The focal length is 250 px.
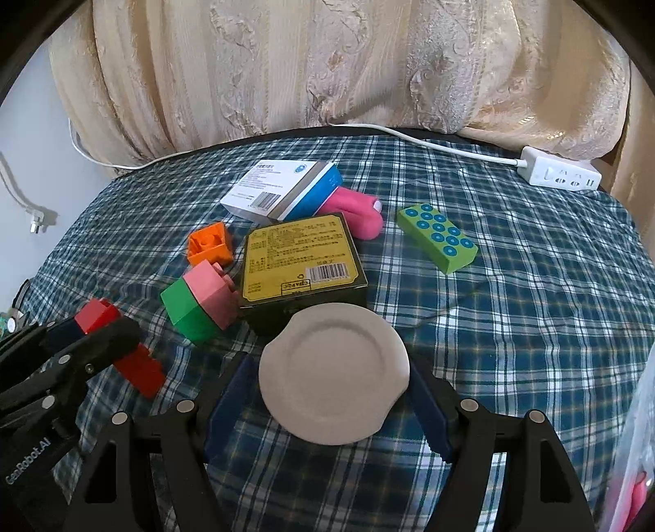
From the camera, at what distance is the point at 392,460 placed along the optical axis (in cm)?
9.5

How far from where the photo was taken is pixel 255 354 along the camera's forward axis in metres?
0.136

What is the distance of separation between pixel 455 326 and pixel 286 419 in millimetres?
104

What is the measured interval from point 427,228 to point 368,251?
0.150 feet

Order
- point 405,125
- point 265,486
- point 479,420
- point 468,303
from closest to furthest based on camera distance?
point 479,420 < point 265,486 < point 468,303 < point 405,125

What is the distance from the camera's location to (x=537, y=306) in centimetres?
12.9

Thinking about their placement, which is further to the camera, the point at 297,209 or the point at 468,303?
the point at 297,209

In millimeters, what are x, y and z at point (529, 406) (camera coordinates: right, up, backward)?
(110, -66, -94)

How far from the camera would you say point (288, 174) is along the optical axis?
7.47 inches

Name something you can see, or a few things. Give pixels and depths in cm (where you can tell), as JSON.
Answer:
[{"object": "white medicine box", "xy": [283, 188], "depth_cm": 18.2}, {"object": "clear bag", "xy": [639, 471]}, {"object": "green dotted brick", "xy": [438, 237], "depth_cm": 15.8}, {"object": "orange brick", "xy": [210, 246], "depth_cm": 17.3}, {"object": "black-and-yellow box", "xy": [301, 262], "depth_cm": 13.3}, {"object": "pink-and-green brick", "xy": [201, 301], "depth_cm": 12.6}]

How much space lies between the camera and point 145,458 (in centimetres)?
5.1

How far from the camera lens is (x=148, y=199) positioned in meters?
0.309

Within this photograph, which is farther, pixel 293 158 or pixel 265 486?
pixel 293 158

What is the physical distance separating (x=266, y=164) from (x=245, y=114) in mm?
256

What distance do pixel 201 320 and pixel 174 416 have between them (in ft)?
0.244

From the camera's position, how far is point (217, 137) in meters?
0.399

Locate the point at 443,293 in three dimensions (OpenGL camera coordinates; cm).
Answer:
(7.2, -0.3, -14.8)

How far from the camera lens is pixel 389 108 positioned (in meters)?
0.302
